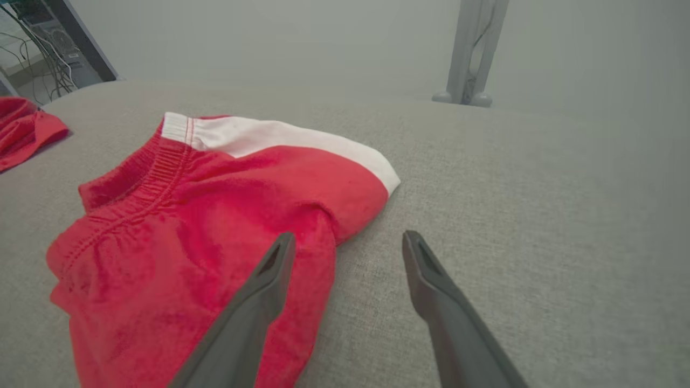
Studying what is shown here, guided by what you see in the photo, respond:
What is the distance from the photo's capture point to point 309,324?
11.4cm

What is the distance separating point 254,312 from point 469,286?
0.11m

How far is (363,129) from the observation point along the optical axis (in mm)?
244

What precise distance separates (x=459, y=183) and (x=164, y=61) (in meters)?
0.88

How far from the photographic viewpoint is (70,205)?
8.32 inches

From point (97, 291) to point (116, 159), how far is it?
189mm

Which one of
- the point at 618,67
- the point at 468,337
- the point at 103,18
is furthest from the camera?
the point at 103,18

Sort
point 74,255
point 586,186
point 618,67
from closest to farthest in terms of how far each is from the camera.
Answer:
point 74,255
point 586,186
point 618,67

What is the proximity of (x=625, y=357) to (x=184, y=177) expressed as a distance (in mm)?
244

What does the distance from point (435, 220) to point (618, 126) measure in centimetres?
21.6

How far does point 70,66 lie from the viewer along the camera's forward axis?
46.07 inches

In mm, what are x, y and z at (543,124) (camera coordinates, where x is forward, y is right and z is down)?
(234, 179, -83)

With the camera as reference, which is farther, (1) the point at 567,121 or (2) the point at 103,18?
(2) the point at 103,18

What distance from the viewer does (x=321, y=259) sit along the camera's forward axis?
0.396ft

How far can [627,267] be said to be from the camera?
0.13 m

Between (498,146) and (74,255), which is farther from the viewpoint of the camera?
(498,146)

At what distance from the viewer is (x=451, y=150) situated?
212mm

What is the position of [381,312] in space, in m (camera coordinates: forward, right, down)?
(0.130, 0.018, 0.047)

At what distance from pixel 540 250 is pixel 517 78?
0.48 metres

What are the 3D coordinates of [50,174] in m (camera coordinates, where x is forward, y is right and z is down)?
(0.246, -0.286, -0.041)

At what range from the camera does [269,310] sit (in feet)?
0.26

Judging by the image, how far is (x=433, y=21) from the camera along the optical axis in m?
0.45
